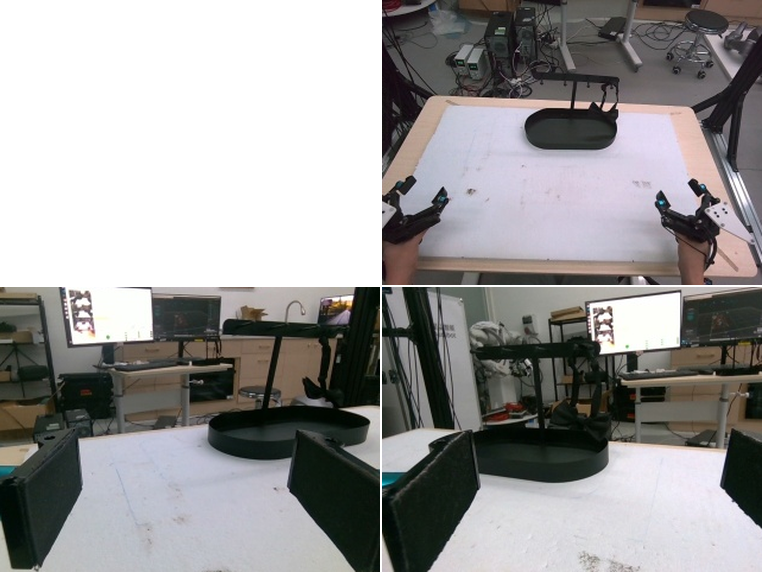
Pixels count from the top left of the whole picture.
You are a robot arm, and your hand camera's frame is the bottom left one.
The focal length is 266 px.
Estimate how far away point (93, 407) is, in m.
2.814
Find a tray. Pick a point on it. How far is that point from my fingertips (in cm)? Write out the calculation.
Where the fingertips would meet: pixel (181, 447), depth ≈ 11.4 cm
Tray: pixel (285, 430), depth ≈ 50.1 cm
Ahead = object depth - fingertip depth = 50.1 - 11.4 = 38.7 cm
Right of the fingertips ≈ 22.9 cm
Down from the fingertips ≈ -0.7 cm
Total distance = √(ahead² + right² + down²) = √(38.7² + 22.9² + (-0.7)²) = 45.0 cm
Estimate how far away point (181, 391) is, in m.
2.208
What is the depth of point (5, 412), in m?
2.323
